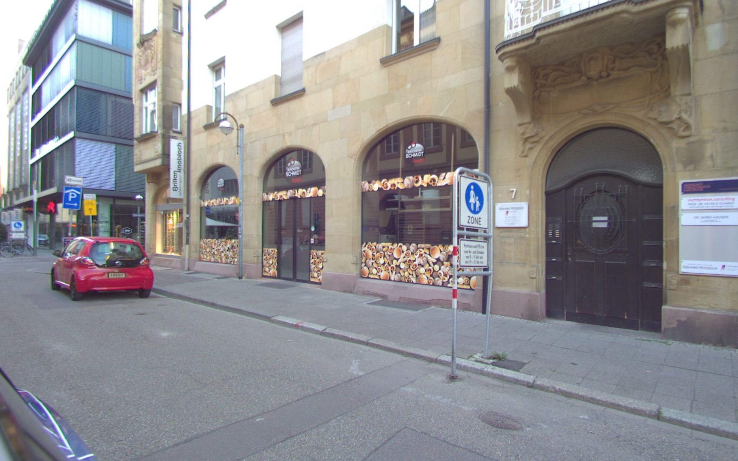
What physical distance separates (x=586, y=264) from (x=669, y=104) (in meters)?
2.41

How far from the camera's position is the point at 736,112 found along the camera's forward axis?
4.85 m

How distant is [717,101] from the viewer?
4.96m

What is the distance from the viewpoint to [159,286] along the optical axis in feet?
35.6

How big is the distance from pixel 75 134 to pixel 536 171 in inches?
1146

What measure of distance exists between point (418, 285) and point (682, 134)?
4.85m

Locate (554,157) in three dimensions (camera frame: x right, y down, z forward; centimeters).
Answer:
(305, -117, 648)

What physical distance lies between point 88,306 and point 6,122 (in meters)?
61.0

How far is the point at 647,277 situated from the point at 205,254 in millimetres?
13206

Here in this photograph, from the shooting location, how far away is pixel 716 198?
195 inches

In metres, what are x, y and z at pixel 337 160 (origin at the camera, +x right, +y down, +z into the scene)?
(-0.76, -1.65, 9.46)

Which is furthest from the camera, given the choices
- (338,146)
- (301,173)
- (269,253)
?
(269,253)

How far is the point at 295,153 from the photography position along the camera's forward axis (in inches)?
449

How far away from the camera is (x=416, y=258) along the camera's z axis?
8228 millimetres

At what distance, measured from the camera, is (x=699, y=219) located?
16.6ft

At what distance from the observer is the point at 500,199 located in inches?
614

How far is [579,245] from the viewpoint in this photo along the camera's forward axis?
6.31 metres

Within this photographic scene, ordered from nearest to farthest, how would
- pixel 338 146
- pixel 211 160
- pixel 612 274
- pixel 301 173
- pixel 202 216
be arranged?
pixel 612 274
pixel 338 146
pixel 301 173
pixel 211 160
pixel 202 216

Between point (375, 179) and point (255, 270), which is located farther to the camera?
point (255, 270)

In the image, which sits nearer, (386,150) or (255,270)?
(386,150)

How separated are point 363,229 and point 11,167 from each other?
57.8 meters

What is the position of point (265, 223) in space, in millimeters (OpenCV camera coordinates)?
(-3149, -216, 11961)

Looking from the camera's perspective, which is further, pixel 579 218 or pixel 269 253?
pixel 269 253
